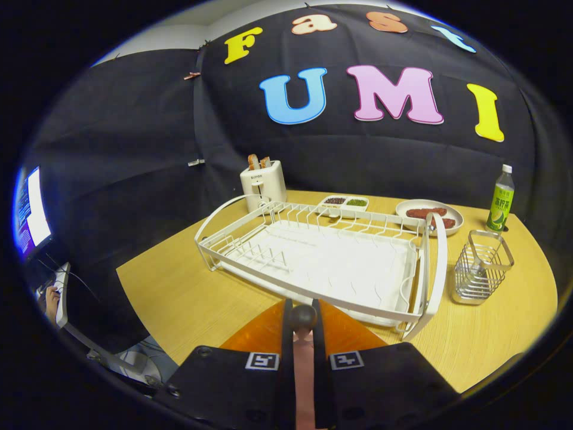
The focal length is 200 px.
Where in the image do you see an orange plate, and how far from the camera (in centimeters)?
(260, 335), 8.7 centimeters

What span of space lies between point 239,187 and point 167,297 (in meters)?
0.809

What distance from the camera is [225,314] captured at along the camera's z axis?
259mm

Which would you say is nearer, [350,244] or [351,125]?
[350,244]

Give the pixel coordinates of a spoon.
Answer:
(304, 352)

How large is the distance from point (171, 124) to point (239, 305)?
104.4cm

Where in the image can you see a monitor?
(33,209)

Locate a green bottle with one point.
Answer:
(501, 200)

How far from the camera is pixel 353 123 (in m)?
0.632

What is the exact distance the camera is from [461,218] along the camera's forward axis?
0.372 m

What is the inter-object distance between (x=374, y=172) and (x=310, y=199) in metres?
0.279

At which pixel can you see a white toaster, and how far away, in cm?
[263,182], 58.4 cm

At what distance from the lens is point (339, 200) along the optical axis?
63.7cm

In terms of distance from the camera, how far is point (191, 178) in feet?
3.247

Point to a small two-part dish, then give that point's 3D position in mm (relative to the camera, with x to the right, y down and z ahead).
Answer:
[344, 203], at (184, -44, 608)

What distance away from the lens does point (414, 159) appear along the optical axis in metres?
0.576

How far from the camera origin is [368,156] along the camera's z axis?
2.166 feet

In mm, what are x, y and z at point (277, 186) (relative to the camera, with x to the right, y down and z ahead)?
(-28, -103, 600)

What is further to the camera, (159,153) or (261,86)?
(159,153)

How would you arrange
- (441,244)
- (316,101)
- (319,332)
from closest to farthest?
(319,332)
(441,244)
(316,101)

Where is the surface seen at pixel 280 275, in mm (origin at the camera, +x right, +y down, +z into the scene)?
(-12, 119, 326)

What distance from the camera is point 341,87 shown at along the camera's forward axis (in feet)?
1.901

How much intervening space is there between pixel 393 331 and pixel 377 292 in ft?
0.277
